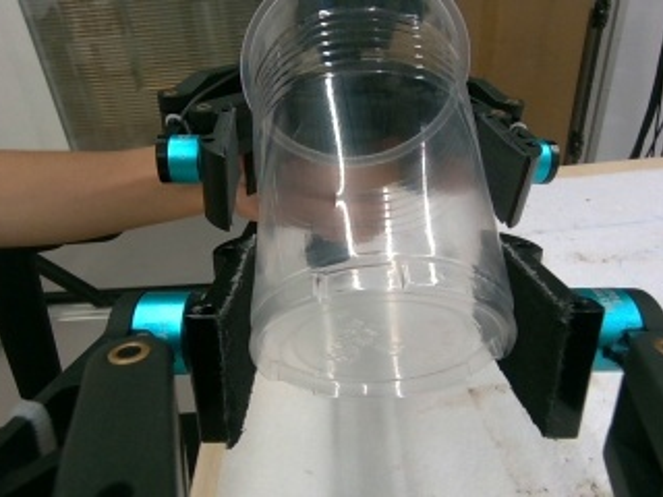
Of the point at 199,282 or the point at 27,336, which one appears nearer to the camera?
the point at 27,336

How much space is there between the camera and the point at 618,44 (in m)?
1.622

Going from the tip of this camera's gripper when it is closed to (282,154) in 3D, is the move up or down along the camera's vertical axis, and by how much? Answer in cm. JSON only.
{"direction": "up", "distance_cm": 2.4}

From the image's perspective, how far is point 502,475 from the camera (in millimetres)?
212

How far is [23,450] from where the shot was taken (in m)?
0.057

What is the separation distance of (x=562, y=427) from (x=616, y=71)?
2008 mm

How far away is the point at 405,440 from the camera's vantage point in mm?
234

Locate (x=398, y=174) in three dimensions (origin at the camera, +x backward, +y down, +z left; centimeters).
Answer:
(-8.0, -1.3, -1.2)

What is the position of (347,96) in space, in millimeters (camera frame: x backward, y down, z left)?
(-85, -29, -3)

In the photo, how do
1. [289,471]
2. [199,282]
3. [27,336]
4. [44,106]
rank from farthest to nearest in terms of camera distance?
1. [44,106]
2. [199,282]
3. [27,336]
4. [289,471]

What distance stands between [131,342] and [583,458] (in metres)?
0.229

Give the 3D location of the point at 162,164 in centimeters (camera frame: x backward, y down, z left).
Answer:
(-13.3, -2.5, 5.0)

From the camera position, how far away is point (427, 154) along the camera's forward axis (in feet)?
0.271

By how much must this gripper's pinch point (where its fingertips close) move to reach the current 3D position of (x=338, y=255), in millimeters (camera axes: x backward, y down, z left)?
(39, -5, 6)

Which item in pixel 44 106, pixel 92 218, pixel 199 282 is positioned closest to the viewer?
pixel 92 218

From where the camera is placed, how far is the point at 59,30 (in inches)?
77.76

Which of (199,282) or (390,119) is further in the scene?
(199,282)

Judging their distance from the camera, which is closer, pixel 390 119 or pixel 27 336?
pixel 390 119

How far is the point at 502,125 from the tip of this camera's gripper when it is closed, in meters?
0.086

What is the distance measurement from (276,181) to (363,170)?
17mm

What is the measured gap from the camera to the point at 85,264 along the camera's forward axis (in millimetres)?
1792

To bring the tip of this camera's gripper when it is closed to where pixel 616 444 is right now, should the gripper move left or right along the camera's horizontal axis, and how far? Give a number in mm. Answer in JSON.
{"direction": "right", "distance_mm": 37}

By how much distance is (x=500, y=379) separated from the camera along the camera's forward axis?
10.43 inches

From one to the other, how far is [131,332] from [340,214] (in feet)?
0.133

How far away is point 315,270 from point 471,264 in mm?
27

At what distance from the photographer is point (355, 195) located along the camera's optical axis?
78 mm

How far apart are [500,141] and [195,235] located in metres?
1.929
